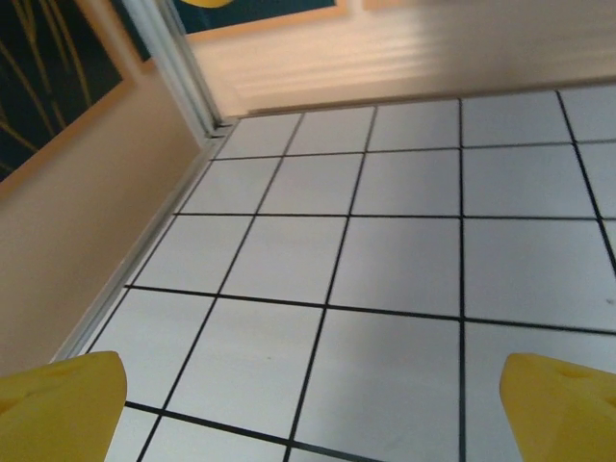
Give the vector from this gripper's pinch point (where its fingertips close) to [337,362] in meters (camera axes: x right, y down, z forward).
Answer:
(0.020, 0.056, 0.171)

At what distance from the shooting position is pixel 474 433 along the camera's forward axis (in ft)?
0.70

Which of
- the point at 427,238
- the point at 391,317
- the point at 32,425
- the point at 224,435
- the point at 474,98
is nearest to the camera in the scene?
the point at 32,425

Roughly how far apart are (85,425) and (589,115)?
0.47 m

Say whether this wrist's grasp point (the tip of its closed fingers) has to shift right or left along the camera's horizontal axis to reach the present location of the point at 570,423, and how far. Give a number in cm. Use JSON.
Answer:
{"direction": "right", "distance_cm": 4.8}

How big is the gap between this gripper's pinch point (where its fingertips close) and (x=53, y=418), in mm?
54

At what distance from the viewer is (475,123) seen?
0.41 meters

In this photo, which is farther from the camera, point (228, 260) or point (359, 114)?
point (359, 114)

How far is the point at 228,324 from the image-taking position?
0.31 m

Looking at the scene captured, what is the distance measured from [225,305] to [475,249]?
21.0 centimetres

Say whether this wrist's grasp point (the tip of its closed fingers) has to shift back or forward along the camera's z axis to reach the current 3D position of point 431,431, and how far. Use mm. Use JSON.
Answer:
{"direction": "forward", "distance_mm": 127}

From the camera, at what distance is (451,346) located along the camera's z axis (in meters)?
0.25

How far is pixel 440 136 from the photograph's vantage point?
412 mm

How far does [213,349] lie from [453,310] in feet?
0.60

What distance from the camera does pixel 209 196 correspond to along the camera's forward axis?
0.44 metres

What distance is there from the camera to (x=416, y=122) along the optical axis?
0.44m

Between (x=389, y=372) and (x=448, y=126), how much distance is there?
0.29 metres

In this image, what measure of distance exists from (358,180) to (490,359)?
0.709 ft

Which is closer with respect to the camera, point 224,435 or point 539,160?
point 224,435

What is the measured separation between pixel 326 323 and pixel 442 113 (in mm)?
295

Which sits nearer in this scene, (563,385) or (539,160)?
(563,385)

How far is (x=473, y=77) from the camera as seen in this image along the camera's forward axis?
465 mm

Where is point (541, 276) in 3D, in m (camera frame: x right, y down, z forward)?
(0.169, 0.031, 0.270)

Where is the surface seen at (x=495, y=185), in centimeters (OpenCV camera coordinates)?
(17.1, -4.3, 34.3)

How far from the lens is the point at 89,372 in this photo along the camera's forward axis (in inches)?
3.19

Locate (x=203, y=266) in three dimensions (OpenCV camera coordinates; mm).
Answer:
(-98, 31, 362)

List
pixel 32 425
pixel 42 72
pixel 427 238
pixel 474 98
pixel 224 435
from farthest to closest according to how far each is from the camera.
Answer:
pixel 474 98 → pixel 42 72 → pixel 427 238 → pixel 224 435 → pixel 32 425
